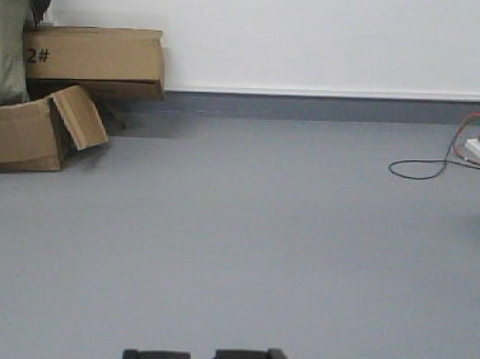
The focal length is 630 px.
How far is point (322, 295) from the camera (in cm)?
162.1
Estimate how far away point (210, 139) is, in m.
2.471
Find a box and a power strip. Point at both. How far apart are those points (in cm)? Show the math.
Box: pixel (116, 64), depth: about 225.8 cm
Power strip: pixel (475, 153), depth: about 234.4 cm
Gap across the image: about 135.4 cm
Depth gap = 234.4 - 225.8 = 8.6 cm
Total distance = sqrt(gap across the image^2 + depth gap^2) = sqrt(135.4^2 + 8.6^2) = 135.7 cm
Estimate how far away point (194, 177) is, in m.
2.183
